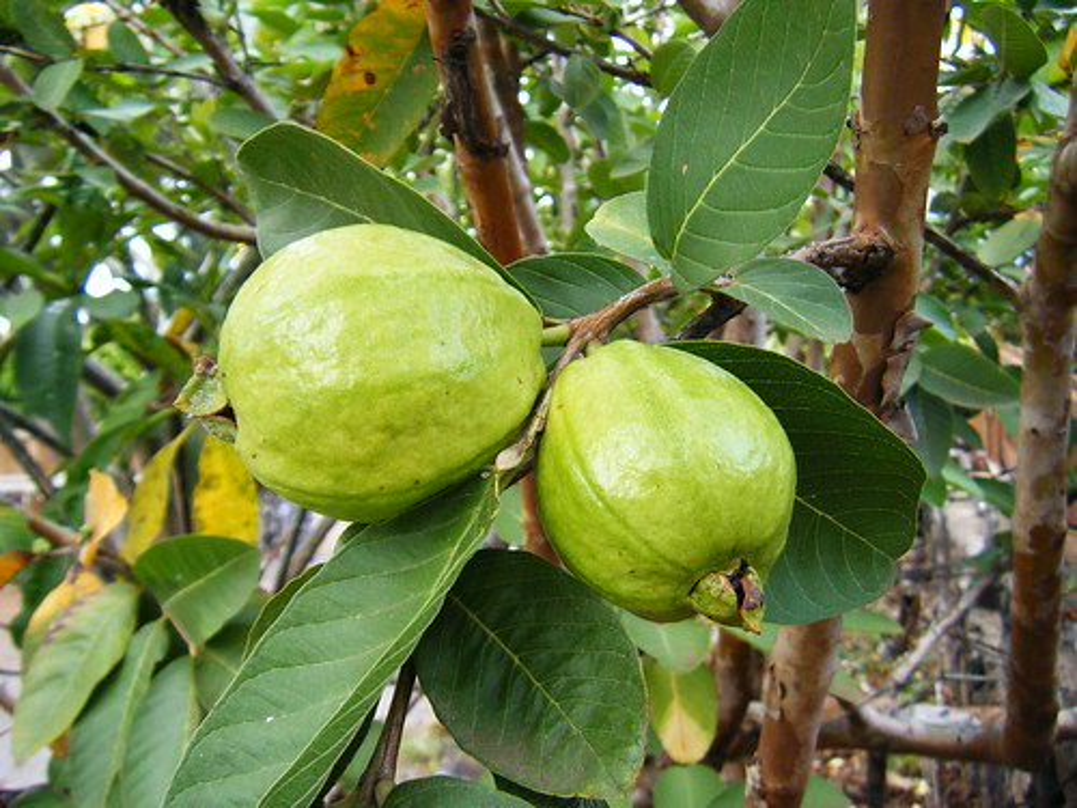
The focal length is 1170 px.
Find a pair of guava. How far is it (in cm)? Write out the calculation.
Pixel: (464, 380)
Edge pixels: (231, 311), (787, 526)
Apparent size = √((787 - 231)² + (526 - 311)²) = 596 px
Actual size ≈ 11.9 cm
Depth = focal length × actual size / apparent size = 1170 × 11.9 / 596 = 23.4 cm
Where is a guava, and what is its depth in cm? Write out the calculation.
Pixel: (375, 367)
Edge pixels: (229, 397), (539, 337)
Apparent size = √((539 - 229)² + (397 - 337)²) = 316 px
Actual size ≈ 6.3 cm
Depth = focal length × actual size / apparent size = 1170 × 6.3 / 316 = 23.3 cm
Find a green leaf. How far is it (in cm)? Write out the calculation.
Pixel: (830, 488)
Edge pixels: (791, 360), (864, 602)
Apparent size = √((864 - 791)² + (602 - 360)²) = 253 px
Actual size ≈ 5.9 cm
Depth = focal length × actual size / apparent size = 1170 × 5.9 / 253 = 27.3 cm
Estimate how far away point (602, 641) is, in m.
0.249
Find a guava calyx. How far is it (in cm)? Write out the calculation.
Pixel: (207, 399)
Edge pixels: (194, 360), (229, 442)
Apparent size = √((229 - 194)² + (442 - 360)²) = 89 px
Actual size ≈ 1.9 cm
Depth = focal length × actual size / apparent size = 1170 × 1.9 / 89 = 25.0 cm
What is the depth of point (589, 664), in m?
0.248
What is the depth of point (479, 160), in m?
0.380
